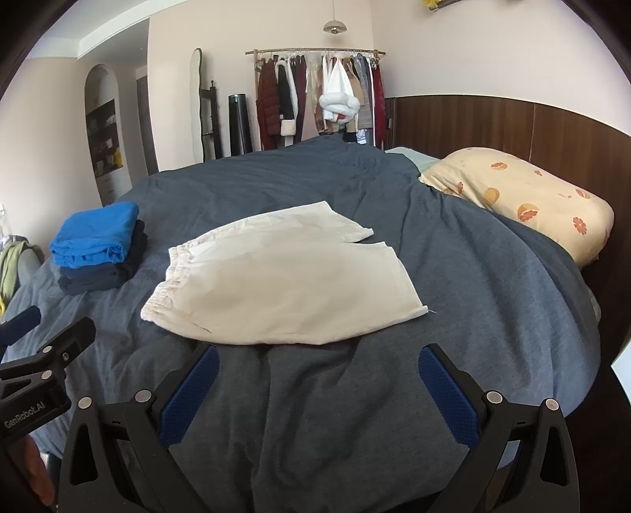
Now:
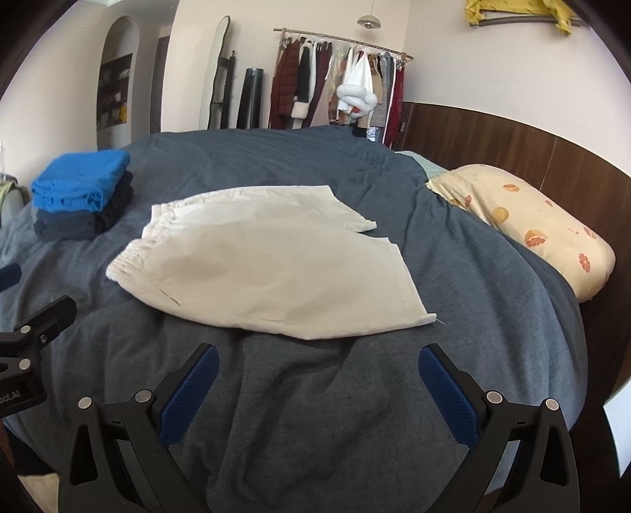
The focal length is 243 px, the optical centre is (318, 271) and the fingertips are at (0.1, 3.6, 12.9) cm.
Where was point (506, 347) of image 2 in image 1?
[503, 323]
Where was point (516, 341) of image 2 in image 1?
[511, 316]
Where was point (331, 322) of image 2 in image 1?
[337, 327]
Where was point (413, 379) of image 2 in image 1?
[407, 364]
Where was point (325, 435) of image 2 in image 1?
[340, 420]
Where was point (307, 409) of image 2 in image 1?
[323, 400]
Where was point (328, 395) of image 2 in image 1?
[338, 387]
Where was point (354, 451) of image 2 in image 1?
[365, 431]
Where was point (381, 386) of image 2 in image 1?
[383, 375]
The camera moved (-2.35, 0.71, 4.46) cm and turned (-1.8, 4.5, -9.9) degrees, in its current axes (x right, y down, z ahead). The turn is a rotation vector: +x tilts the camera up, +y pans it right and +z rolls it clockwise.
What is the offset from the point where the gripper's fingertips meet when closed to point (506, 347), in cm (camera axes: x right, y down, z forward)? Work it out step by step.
Same point in image 1: (503, 323)
Lens distortion: too large to triangulate
Estimated depth ≈ 21.6 cm
Right of the camera ≈ 22.5 cm
Down from the camera ≈ 9.1 cm
Offset = (right, down, depth) − fingertips = (22.5, 9.1, 21.6) − (0.1, 3.6, 12.9) = (22.4, 5.5, 8.7) cm
Between the fingers? no
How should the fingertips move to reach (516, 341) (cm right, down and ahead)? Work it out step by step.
Same point in image 1: (511, 316)
Lens distortion: too large to triangulate
Estimated depth ≈ 21.3 cm
Right of the camera ≈ 24.0 cm
Down from the camera ≈ 8.4 cm
Offset = (right, down, depth) − fingertips = (24.0, 8.4, 21.3) − (0.1, 3.6, 12.9) = (23.9, 4.8, 8.4) cm
Between the fingers? no
